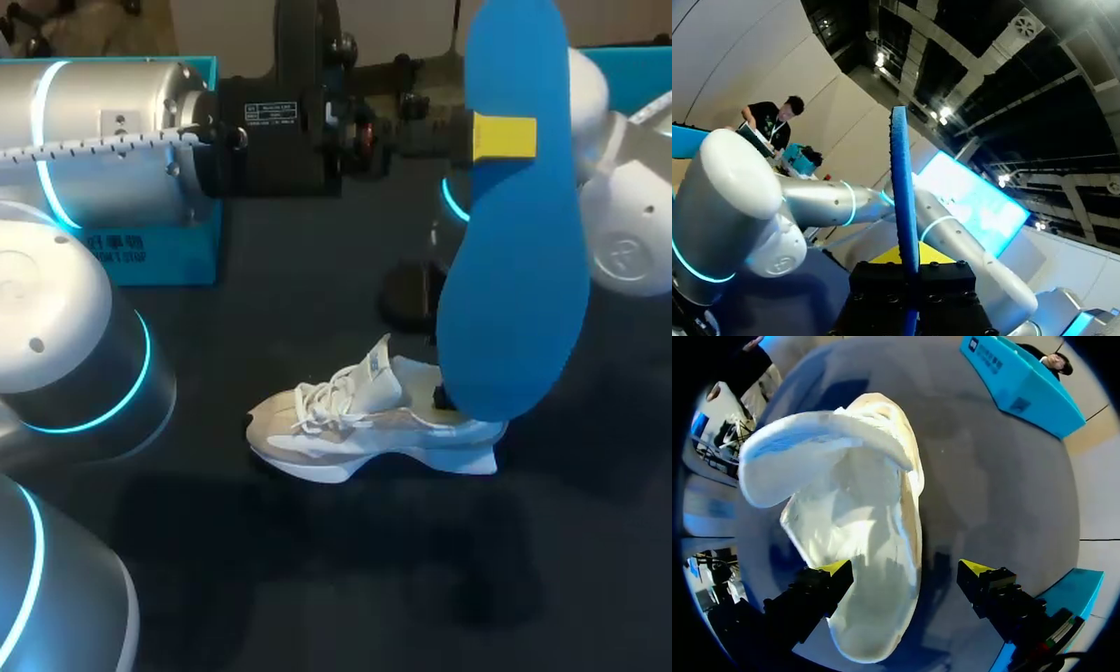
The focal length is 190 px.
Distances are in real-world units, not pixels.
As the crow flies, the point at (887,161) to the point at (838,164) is 0.60m.
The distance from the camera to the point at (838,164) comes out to 2.25m.
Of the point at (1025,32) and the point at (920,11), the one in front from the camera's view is the point at (1025,32).
